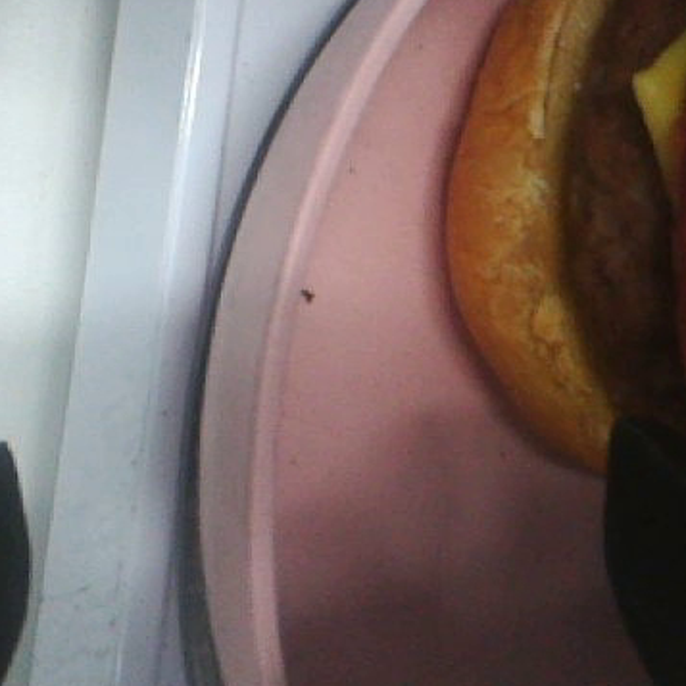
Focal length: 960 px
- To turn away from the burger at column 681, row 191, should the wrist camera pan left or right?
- Left.
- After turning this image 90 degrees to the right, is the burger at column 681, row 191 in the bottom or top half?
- Bottom.
